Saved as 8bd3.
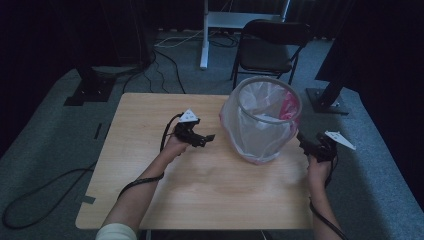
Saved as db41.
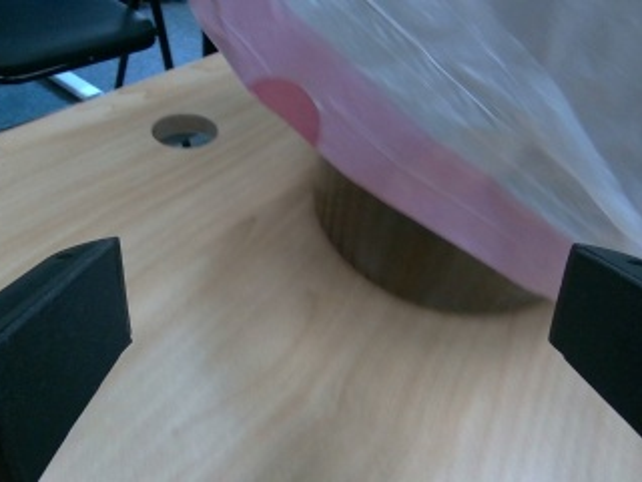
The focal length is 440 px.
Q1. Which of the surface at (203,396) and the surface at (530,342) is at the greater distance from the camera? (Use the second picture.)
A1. surface at (530,342)

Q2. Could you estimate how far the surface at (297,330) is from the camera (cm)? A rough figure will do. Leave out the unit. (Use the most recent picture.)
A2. 22

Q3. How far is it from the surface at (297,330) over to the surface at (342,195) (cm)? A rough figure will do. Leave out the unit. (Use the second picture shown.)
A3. 8

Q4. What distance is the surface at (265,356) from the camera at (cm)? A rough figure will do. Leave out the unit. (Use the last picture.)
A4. 20

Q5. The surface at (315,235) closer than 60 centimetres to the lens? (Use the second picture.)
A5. yes

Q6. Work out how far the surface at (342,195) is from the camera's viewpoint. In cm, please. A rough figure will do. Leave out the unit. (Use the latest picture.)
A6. 24

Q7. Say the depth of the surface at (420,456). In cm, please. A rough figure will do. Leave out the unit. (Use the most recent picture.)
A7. 18

